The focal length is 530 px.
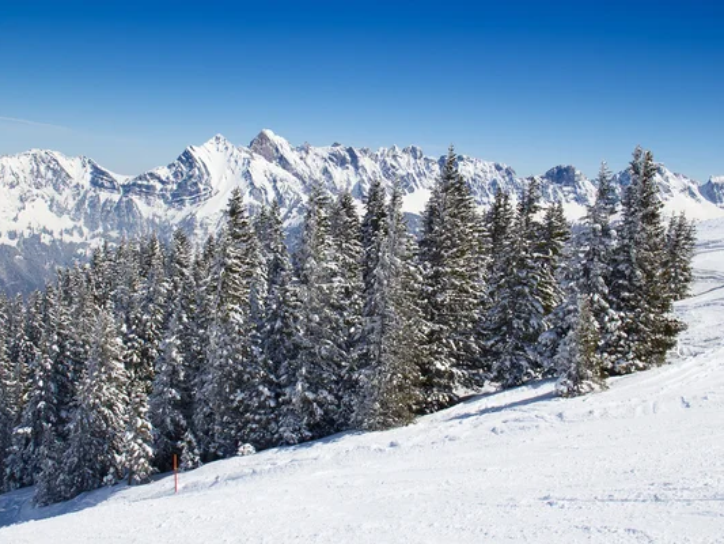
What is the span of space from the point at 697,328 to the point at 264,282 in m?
29.0

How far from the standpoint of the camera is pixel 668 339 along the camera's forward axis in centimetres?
2818

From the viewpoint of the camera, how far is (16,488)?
4015 cm

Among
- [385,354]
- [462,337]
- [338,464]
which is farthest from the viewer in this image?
[462,337]

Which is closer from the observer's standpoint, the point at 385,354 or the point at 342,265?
the point at 385,354

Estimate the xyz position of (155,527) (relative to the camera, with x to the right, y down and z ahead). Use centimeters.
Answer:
(-529, 652, 1355)

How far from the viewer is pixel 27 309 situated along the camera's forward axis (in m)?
57.7

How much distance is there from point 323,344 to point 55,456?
20.0m

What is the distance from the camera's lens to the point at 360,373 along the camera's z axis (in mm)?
25662

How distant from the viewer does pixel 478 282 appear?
113 ft

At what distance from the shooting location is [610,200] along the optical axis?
27283 millimetres

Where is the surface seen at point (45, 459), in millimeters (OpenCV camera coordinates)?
(-20601, 12157, 34257)

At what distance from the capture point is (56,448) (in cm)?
3387

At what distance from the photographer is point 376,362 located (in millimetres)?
25400

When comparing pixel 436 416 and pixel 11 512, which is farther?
pixel 11 512

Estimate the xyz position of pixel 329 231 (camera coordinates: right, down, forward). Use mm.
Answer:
(-2214, -2710, 36082)

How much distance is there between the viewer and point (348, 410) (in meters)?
28.0

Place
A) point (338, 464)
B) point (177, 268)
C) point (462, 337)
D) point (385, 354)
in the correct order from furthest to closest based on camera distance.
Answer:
point (177, 268) > point (462, 337) > point (385, 354) > point (338, 464)

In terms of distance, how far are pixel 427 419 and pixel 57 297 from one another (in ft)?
121

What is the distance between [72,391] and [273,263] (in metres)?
21.8

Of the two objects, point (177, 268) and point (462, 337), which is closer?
point (462, 337)

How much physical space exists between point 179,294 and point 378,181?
15.4 meters

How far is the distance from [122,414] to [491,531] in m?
29.3
